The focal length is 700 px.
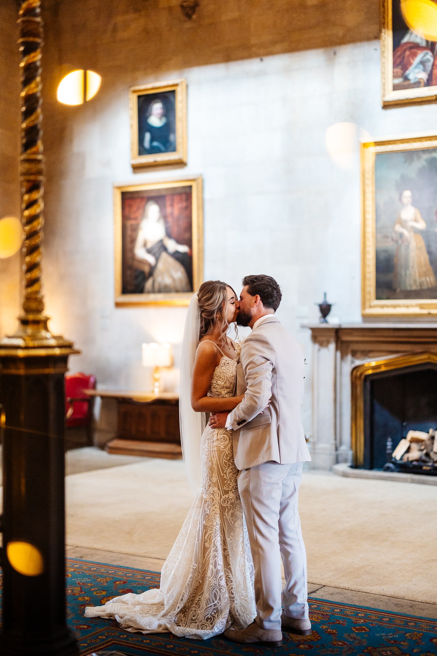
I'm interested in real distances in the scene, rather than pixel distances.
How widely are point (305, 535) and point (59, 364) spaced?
3.68 metres

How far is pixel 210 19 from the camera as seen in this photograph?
1006 centimetres

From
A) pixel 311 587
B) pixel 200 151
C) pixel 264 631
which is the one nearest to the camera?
pixel 264 631

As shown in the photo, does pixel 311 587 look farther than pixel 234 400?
Yes

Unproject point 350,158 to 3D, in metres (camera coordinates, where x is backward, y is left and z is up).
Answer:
(-9.13, -1.73, 2.22)

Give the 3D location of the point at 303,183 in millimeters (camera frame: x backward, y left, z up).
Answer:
(-9406, -1139, 1943)

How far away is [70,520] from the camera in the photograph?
255 inches

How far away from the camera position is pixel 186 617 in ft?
12.4

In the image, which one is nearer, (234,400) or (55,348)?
(55,348)

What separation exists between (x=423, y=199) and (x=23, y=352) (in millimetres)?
7016

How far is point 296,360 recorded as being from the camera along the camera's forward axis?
3.71 meters

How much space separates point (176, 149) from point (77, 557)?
21.9 ft

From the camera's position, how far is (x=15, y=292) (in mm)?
11547

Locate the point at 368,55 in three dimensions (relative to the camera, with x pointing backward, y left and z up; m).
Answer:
(-9.00, -1.93, 3.51)

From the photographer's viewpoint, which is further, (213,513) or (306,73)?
(306,73)

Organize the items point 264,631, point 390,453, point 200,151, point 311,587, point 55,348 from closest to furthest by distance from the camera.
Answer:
point 55,348, point 264,631, point 311,587, point 390,453, point 200,151

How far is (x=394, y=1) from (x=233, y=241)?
3686 mm

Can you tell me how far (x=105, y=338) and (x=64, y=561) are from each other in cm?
817

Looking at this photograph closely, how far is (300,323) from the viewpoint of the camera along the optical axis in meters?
9.41

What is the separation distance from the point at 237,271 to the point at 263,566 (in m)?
6.66

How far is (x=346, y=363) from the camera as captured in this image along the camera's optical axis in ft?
29.5

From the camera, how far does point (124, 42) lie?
10.8 metres

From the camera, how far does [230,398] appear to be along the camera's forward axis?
12.5 feet
